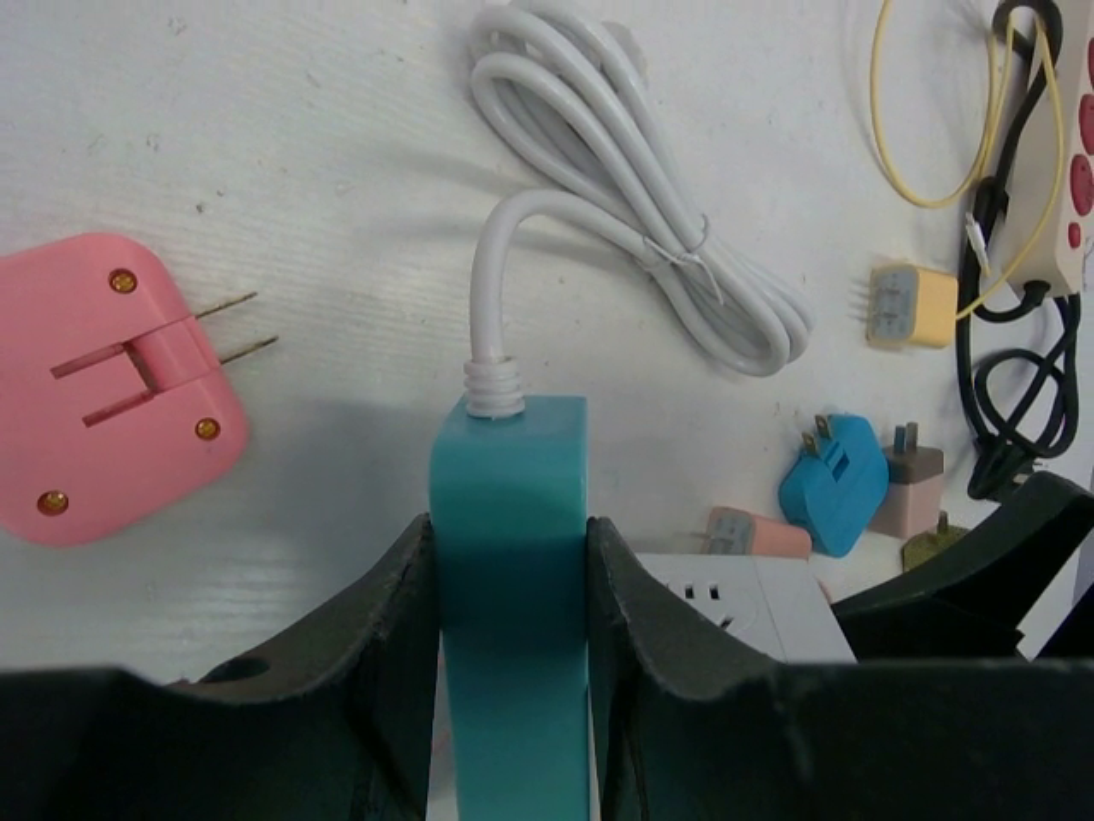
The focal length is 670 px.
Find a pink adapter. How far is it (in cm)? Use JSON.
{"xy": [118, 387], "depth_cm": 15.5}
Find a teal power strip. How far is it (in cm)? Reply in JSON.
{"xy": [506, 513], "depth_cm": 13.0}
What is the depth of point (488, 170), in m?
0.223
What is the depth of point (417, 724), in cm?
10.7
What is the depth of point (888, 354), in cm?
37.5
